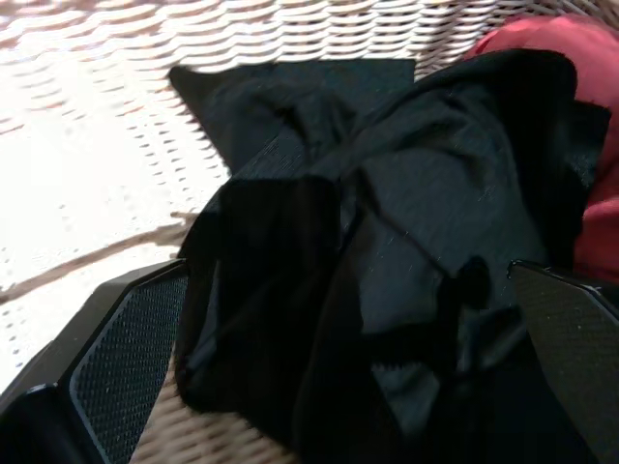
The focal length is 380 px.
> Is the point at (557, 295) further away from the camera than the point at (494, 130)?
No
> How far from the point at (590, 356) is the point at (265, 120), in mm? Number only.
147
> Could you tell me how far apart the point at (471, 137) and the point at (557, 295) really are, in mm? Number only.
88
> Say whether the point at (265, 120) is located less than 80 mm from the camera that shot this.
No
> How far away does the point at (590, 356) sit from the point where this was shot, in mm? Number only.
78
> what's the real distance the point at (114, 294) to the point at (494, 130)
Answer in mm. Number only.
154
